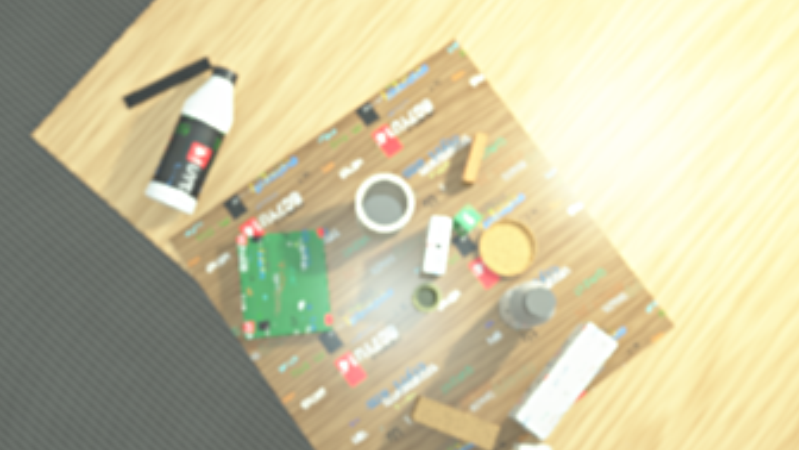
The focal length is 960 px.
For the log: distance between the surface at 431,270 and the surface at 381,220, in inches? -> 4.2
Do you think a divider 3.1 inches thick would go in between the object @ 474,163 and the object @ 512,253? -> No
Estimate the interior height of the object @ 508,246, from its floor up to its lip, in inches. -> 0.3
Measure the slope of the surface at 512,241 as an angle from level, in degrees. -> 1
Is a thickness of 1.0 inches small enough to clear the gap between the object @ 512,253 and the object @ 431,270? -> Yes
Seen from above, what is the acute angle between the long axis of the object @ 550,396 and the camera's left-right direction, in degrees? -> 51
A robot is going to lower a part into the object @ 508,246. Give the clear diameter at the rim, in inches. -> 2.3
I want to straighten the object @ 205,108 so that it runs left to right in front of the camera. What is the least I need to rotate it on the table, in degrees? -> 68
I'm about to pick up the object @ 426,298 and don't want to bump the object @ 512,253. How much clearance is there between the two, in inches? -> 2.4
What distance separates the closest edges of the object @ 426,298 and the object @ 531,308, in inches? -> 2.5
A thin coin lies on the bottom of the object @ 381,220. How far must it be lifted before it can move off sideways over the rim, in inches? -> 3.4
